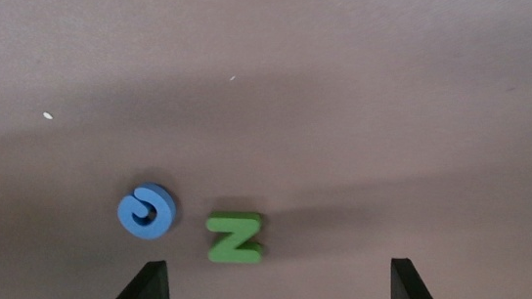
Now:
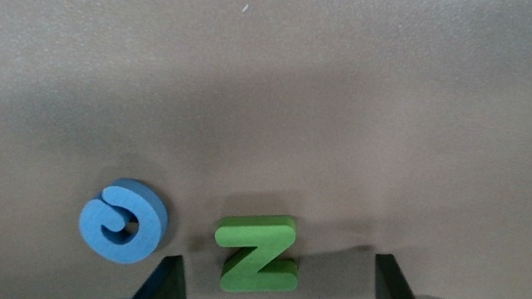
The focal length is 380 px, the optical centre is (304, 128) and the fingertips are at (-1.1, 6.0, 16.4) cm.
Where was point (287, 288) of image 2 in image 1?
[253, 261]
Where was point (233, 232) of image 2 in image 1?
[218, 222]
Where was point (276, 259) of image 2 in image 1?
[247, 241]
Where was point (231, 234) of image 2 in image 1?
[216, 223]
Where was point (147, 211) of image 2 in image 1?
[162, 205]
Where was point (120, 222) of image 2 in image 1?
[145, 211]
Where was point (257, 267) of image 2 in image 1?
[233, 245]
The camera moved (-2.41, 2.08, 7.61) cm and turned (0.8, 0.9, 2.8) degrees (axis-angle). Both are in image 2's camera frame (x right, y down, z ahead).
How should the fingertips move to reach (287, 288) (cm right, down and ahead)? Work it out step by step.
Same point in image 1: (253, 261)
Lens distortion: small
With the camera's turn undone = (253, 261) rotated by (-0.8, -0.9, -2.8) degrees = (253, 270)
Disparity in x = 253 - 287 = -34 px
Pixels from centre = 253 - 304 = -51 px
Depth = (focal length × move right - pixels from centre × move ahead) / disparity = (380 × (-2.41) - (-51) × 7.61) / (-34) = (-915.8 - (-388.11)) / (-34) = -527.69 / (-34) = 15.5 cm
Right of the camera = (x - centre x) × depth / focal length = (287 - 304) × 15.5 / 380 = -0.7 cm
Down from the camera = (y - centre y) × depth / focal length = (288 - 128) × 15.5 / 380 = 6.5 cm
From the fingertips = (right, down, depth) - fingertips = (-0.7, 6.5, 15.5) - (-1.1, 6.0, 16.4) = (0.4, 0.5, -0.9) cm
Would closing now pinch that exact spot? yes
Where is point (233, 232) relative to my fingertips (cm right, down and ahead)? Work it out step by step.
Same point in image 1: (218, 222)
Lens distortion: small
With the camera's turn undone = (218, 222) rotated by (-0.8, -0.9, -2.8) degrees = (216, 232)
Disparity in x = 216 - 233 = -17 px
Pixels from centre = 216 - 304 = -88 px
Depth = (focal length × move right - pixels from centre × move ahead) / disparity = (380 × (-2.41) - (-88) × 7.61) / (-17) = (-915.8 - (-669.68)) / (-17) = -246.12 / (-17) = 14.5 cm
Right of the camera = (x - centre x) × depth / focal length = (233 - 304) × 14.5 / 380 = -2.7 cm
Down from the camera = (y - centre y) × depth / focal length = (232 - 128) × 14.5 / 380 = 4.0 cm
From the fingertips = (right, down, depth) - fingertips = (-2.7, 4.0, 14.5) - (-1.1, 6.0, 16.4) = (-1.6, -2.0, -1.9) cm
Would closing now pinch that exact spot? no
